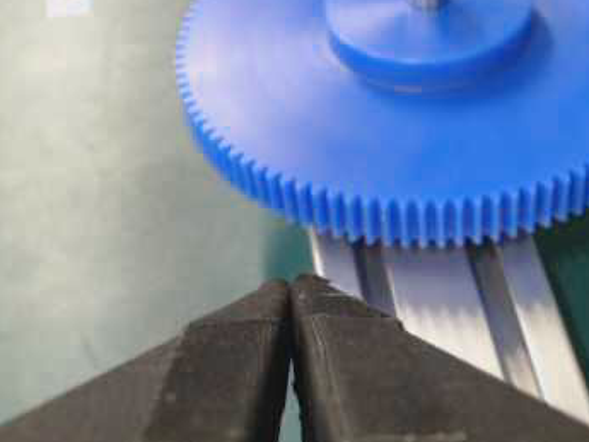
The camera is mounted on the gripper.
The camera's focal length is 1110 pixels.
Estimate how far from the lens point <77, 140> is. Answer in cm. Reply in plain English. Looking through the camera, point <77, 140> is about 39.6 cm away.
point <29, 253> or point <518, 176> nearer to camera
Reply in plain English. In the comparison between point <29, 253> and point <518, 176>, the closer to the camera is point <518, 176>.
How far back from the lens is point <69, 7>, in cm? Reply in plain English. Along the camera's viewing axis, point <69, 7> is 45.7 cm out.
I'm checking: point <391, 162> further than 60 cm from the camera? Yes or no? No
